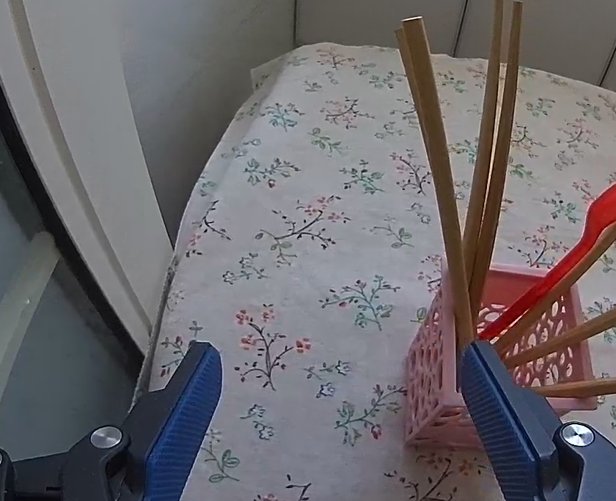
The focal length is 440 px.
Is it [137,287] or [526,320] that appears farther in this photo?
[137,287]

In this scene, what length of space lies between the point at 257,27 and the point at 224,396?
70.4 cm

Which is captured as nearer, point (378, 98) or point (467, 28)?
point (378, 98)

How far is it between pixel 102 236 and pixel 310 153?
243 millimetres

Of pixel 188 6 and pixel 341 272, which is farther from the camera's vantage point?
pixel 188 6

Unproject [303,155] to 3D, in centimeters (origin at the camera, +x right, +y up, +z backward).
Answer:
(-0.5, 8.8, -40.4)

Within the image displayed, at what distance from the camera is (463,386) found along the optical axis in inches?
4.25

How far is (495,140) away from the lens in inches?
6.78

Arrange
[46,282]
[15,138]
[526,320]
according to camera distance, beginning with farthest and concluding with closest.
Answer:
[526,320]
[46,282]
[15,138]

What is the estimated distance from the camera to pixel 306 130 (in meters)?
0.42

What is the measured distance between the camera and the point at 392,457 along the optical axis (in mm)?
244

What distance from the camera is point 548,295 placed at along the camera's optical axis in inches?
7.94

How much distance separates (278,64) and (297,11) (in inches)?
19.38

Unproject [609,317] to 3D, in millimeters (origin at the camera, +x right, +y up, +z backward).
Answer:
(136, -32, -165)

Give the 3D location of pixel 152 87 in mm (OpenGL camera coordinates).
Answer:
(-178, 182, -455)

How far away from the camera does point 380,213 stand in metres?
0.37

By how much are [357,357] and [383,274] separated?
72 mm

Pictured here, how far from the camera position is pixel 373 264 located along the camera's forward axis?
0.33 metres

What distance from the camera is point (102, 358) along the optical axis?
0.809 feet

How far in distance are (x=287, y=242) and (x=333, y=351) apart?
0.318 feet

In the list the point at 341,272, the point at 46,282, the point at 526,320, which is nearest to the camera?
the point at 46,282

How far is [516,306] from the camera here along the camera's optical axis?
0.21 metres

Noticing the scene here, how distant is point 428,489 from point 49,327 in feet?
0.74
